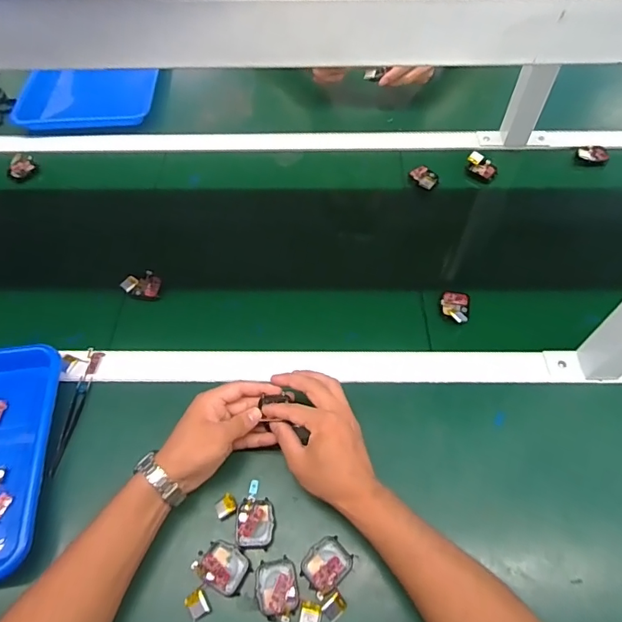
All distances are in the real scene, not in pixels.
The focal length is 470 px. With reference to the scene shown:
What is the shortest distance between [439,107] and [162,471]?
877 mm

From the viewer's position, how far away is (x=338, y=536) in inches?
18.28

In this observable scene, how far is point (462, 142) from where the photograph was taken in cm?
80.3

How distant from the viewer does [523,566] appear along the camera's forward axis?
448 millimetres

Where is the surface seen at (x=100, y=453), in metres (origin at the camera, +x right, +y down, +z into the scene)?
(-0.247, 0.167, 0.546)

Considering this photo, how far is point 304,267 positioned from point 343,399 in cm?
89.0

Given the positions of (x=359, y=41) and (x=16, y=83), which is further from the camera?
(x=16, y=83)

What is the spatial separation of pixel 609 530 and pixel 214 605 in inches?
15.56

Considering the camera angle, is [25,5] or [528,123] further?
[528,123]

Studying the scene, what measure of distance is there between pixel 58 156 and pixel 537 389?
0.818 metres

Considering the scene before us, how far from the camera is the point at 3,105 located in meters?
0.849

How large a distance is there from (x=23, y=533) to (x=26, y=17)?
0.437 meters

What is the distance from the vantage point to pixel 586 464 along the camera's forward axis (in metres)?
0.504

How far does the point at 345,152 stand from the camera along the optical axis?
79.4 centimetres

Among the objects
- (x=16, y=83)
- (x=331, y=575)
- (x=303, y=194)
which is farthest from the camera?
(x=303, y=194)

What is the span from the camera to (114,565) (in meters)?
0.412

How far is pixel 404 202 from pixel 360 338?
714mm

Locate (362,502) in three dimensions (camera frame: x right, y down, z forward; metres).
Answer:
(0.046, 0.173, 0.420)

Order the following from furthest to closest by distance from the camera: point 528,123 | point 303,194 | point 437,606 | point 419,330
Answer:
point 303,194 → point 528,123 → point 419,330 → point 437,606

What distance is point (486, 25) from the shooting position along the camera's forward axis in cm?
26.5

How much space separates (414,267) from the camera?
4.215ft

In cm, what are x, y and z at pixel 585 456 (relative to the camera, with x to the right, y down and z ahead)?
(30.0, 15.9, 50.7)

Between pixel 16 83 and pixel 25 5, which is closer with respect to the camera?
pixel 25 5
